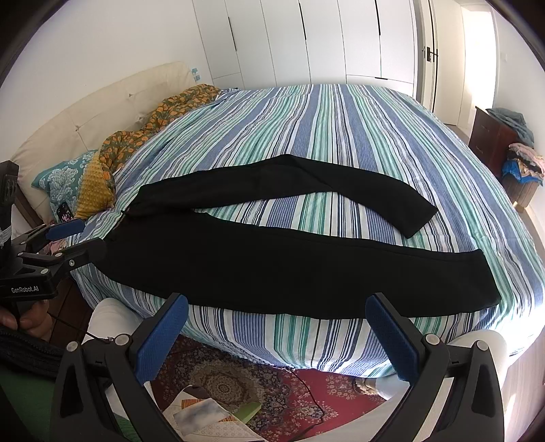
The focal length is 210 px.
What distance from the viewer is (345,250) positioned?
337 millimetres

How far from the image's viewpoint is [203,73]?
1.804 m

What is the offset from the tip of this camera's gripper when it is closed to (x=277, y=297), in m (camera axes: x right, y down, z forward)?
(0.001, 0.055, 0.164)

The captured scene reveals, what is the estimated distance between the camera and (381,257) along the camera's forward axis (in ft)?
1.025

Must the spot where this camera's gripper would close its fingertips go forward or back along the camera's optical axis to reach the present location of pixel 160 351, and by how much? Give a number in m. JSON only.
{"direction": "back", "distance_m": 0.054}

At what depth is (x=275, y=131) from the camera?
74.4 centimetres

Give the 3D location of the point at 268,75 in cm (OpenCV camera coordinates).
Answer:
(-8.6, -181.1, 190.4)

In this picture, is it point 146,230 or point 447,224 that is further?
point 146,230

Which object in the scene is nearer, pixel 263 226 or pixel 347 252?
pixel 347 252

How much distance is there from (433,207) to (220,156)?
0.655 metres

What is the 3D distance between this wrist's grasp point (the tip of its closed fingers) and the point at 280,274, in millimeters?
193

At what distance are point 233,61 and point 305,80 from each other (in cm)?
88.2

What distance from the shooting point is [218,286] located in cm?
32.5

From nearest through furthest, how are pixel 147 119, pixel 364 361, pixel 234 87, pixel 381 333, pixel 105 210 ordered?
1. pixel 381 333
2. pixel 364 361
3. pixel 105 210
4. pixel 147 119
5. pixel 234 87

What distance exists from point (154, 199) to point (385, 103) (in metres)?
1.250

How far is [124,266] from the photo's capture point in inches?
15.23

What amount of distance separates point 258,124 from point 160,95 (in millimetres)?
953

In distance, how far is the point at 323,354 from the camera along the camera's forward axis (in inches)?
10.86

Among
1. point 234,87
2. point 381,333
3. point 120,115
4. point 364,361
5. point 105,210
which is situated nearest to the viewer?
point 381,333

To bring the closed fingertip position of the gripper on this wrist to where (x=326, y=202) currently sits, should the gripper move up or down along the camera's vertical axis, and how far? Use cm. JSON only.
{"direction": "up", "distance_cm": 10.5}

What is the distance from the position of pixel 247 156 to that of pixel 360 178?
0.365m

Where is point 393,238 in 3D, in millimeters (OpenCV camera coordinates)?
(222, 8, 353)

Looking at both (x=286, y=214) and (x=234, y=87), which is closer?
(x=286, y=214)

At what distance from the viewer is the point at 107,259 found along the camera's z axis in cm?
40.8

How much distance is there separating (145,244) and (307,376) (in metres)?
0.633

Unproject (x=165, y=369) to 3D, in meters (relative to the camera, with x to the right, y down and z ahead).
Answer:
(-0.447, 0.547, 0.628)

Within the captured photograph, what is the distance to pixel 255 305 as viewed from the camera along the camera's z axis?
291 mm
